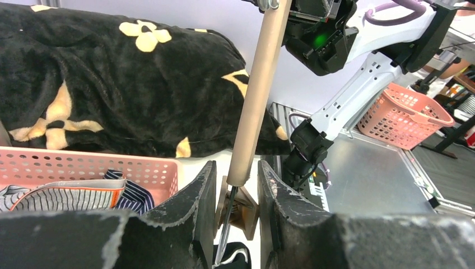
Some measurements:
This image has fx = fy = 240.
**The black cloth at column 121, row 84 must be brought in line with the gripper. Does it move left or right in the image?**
Right

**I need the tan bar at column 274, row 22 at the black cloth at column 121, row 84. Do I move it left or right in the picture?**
Left

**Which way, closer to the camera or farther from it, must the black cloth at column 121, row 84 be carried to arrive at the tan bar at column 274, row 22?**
Closer

